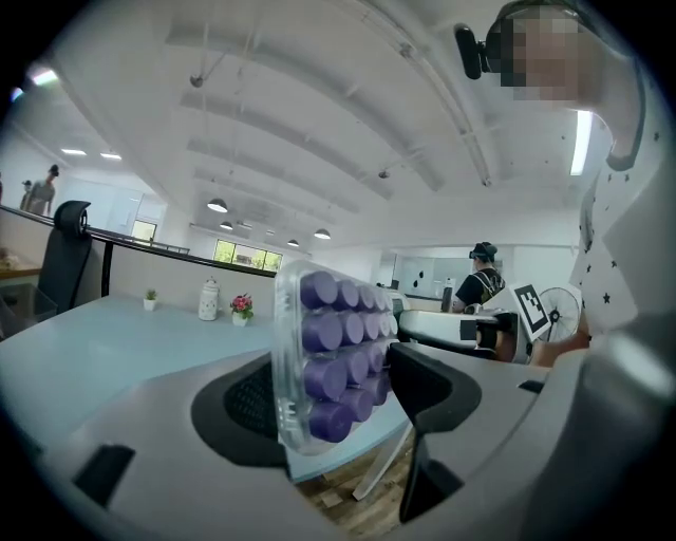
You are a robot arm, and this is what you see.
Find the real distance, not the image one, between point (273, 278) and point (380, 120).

291.4 cm

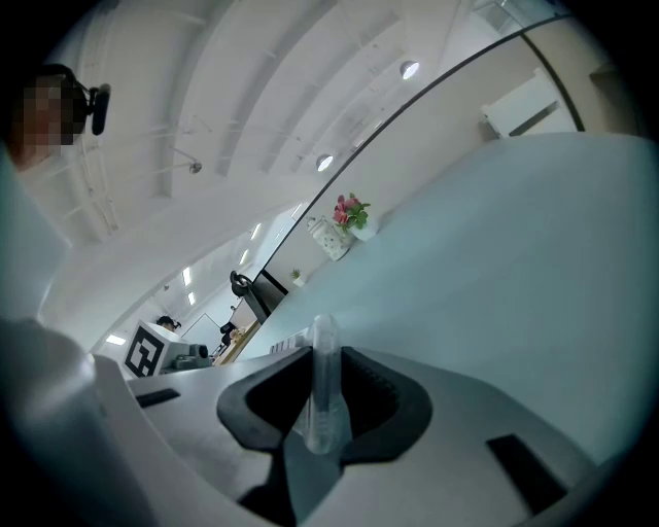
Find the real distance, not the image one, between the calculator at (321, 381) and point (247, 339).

143.6 cm

